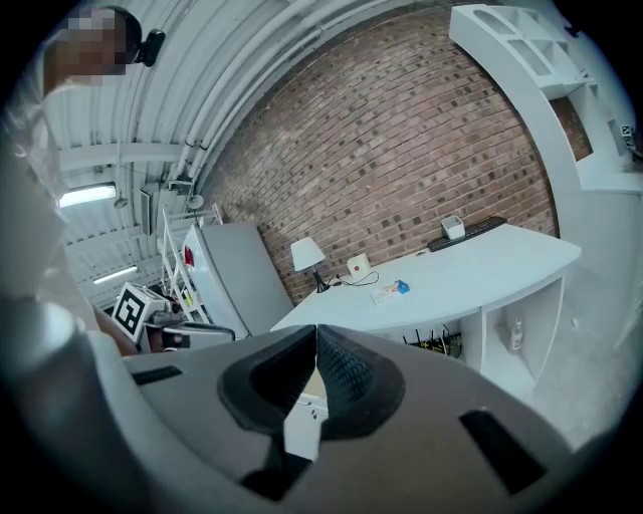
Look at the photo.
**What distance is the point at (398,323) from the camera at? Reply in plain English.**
It's about 14.4 inches away.

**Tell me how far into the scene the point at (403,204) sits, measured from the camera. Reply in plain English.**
Roughly 31.8 inches.

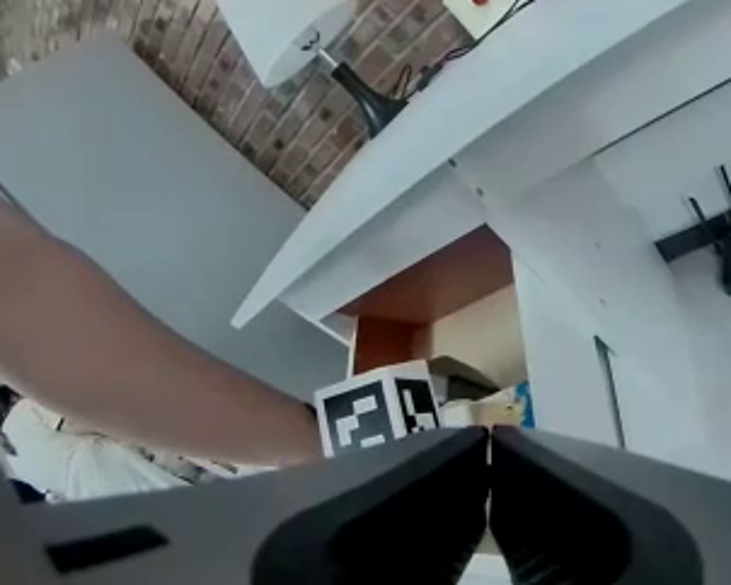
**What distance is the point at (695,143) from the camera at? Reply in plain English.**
It's about 17.8 inches away.

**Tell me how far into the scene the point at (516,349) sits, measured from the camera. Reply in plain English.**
Roughly 15.7 inches.

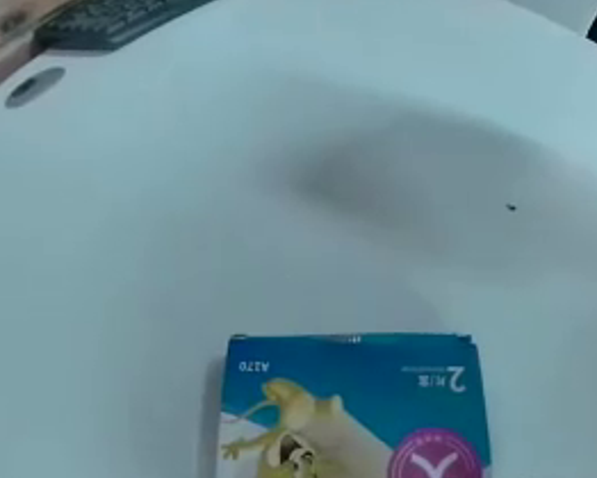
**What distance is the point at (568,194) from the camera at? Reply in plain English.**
It's about 6.9 inches away.

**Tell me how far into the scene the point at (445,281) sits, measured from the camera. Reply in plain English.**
Roughly 5.5 inches.

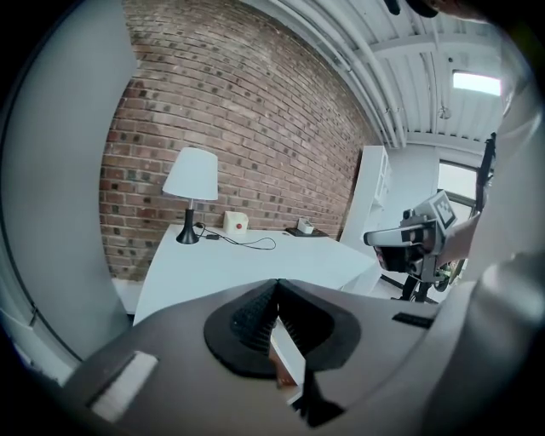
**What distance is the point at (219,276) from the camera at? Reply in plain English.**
It's about 13.7 inches away.

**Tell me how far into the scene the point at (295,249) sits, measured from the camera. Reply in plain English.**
Roughly 27.8 inches.

